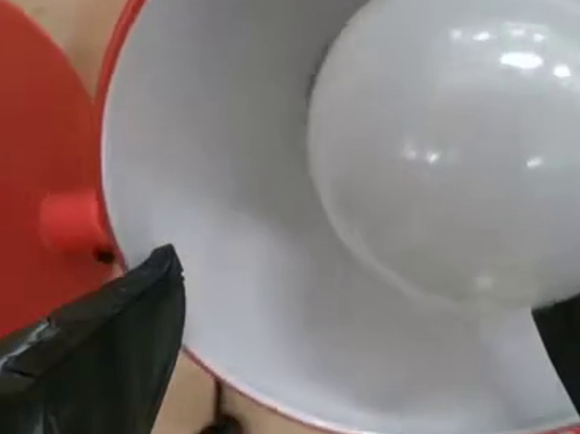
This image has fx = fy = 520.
Distance from the fingertips to the frosted white lightbulb seen at (503, 119): 2.1 inches.
